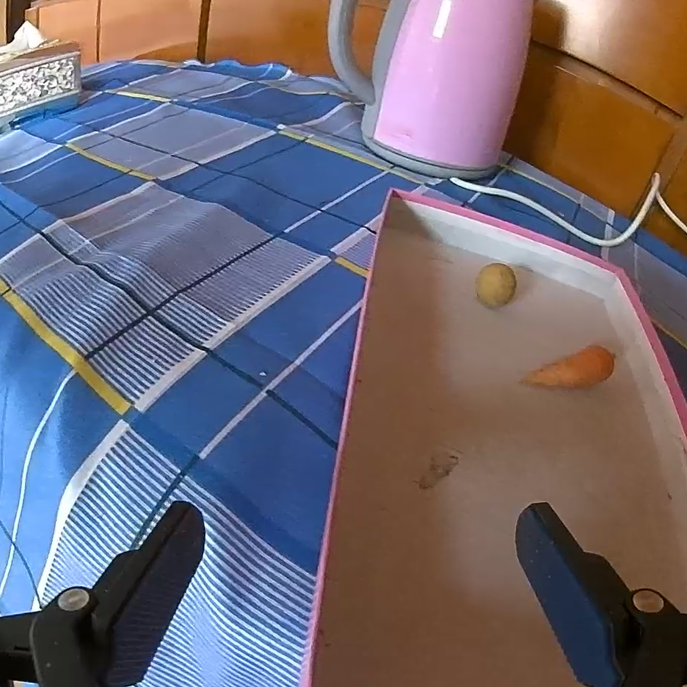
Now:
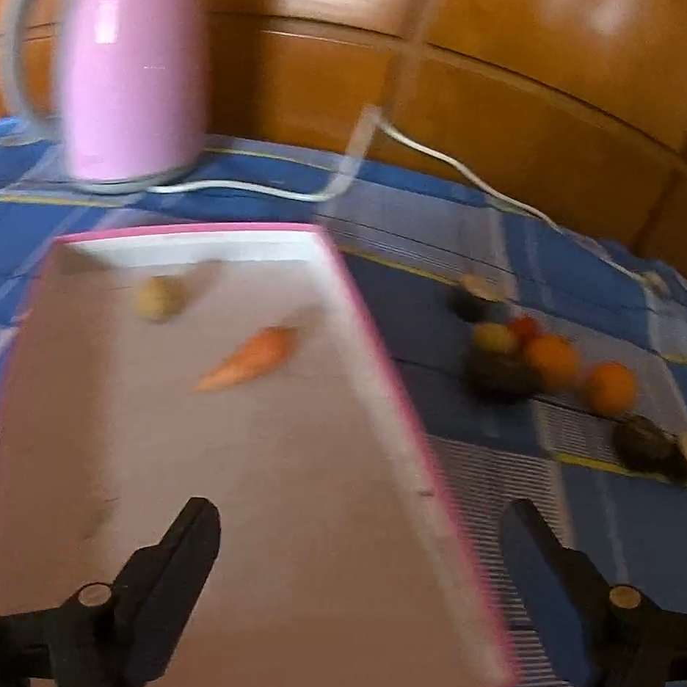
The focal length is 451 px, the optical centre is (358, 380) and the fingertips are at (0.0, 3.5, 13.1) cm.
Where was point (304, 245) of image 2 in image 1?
[607, 284]
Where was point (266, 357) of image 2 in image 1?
[595, 373]
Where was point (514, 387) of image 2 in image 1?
out of view
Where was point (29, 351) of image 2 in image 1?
[374, 285]
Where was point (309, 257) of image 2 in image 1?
[609, 297]
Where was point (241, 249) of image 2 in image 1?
[554, 268]
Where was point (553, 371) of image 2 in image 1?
out of view
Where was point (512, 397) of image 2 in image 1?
out of view
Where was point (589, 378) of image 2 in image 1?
out of view
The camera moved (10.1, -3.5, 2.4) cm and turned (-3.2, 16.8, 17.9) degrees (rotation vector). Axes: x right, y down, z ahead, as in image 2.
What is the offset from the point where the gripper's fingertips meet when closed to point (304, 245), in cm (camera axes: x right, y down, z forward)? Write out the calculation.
Match in image 1: (607, 284)
Lens distortion: too large to triangulate
Estimated depth ≈ 31.2 cm
Right of the camera ≈ -3.9 cm
Down from the camera ≈ -9.7 cm
Offset = (right, down, depth) − fingertips = (-3.9, -9.7, 31.2) − (0.0, 3.5, 13.1) = (-3.9, -13.2, 18.1) cm
If I closed now, would that point be between the fingertips? no
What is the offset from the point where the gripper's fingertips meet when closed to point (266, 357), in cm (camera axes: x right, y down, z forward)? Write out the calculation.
Match in image 1: (595, 373)
Lens distortion: too large to triangulate
Estimated depth ≈ 23.3 cm
Right of the camera = (x − centre x) × depth ÷ focal length = (266 − 358) × 23.3 ÷ 451 = -4.8 cm
Down from the camera = (y − centre y) × depth ÷ focal length = (357 − 380) × 23.3 ÷ 451 = -1.2 cm
Offset = (right, down, depth) − fingertips = (-4.8, -1.2, 23.3) − (0.0, 3.5, 13.1) = (-4.8, -4.7, 10.2) cm
If I closed now, would that point be between the fingertips? no
